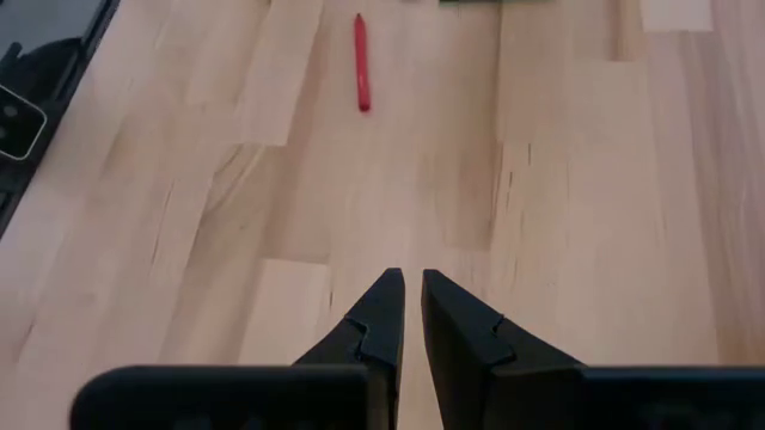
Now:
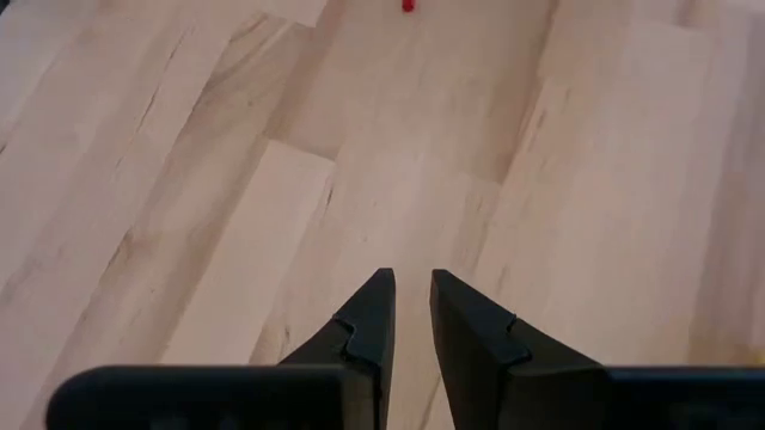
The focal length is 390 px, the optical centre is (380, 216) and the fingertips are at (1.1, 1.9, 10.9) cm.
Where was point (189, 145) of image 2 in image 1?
[195, 278]
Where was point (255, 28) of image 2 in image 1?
[233, 159]
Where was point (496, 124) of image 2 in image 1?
[469, 195]
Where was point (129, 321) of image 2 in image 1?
out of view
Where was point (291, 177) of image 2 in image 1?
[291, 289]
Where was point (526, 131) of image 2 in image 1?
[499, 194]
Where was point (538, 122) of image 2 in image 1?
[508, 181]
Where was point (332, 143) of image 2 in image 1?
[322, 248]
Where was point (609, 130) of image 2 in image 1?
[577, 173]
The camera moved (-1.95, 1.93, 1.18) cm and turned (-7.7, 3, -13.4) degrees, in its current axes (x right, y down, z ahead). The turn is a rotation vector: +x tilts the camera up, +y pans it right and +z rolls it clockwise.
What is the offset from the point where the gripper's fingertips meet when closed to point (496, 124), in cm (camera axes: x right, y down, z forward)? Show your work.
In image 1: (469, 195)
Lens distortion: small
Without the rotation = (469, 195) rotated by (7.7, -3, 13.4) degrees = (457, 162)
Parallax in x = 457 − 496 = -39 px
Pixels from centre = 457 − 380 = 77 px
Depth = (focal length × move right − pixels from centre × move ahead) ÷ parallax = (390 × (-1.95) − 77 × 1.18) ÷ (-39) = (-760.5 − 90.86) ÷ (-39) = -851.36 ÷ (-39) = 21.8 cm
Right of the camera = (x − centre x) × depth ÷ focal length = (496 − 380) × 21.8 ÷ 390 = 6.5 cm
Down from the camera = (y − centre y) × depth ÷ focal length = (124 − 216) × 21.8 ÷ 390 = -5.1 cm
From the fingertips = (right, down, depth) − fingertips = (6.5, -5.1, 21.8) − (1.1, 1.9, 10.9) = (5.4, -7.0, 10.9) cm
Between the fingers? no
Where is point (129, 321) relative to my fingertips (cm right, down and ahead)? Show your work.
In image 1: out of view, so can't triangulate
Estimated depth ≈ 19.4 cm
Right of the camera = (x − centre x) × depth ÷ focal length = (129 − 380) × 19.4 ÷ 390 = -12.5 cm
Down from the camera = (y − centre y) × depth ÷ focal length = (321 − 216) × 19.4 ÷ 390 = 5.2 cm
From the fingertips = (right, down, depth) − fingertips = (-12.5, 5.2, 19.4) − (1.1, 1.9, 10.9) = (-13.6, 3.3, 8.5) cm
Between the fingers? no
